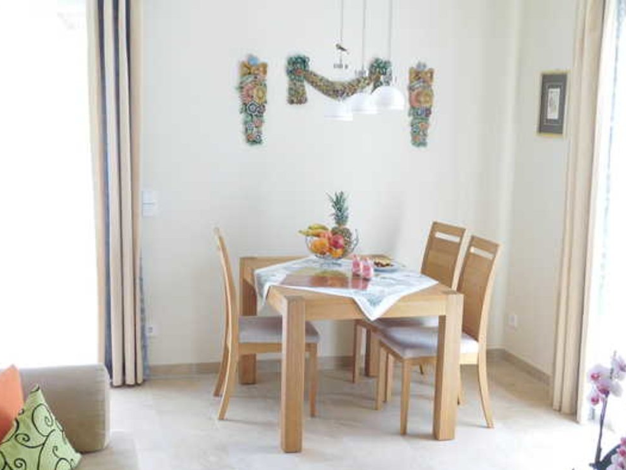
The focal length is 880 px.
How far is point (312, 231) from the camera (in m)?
5.125
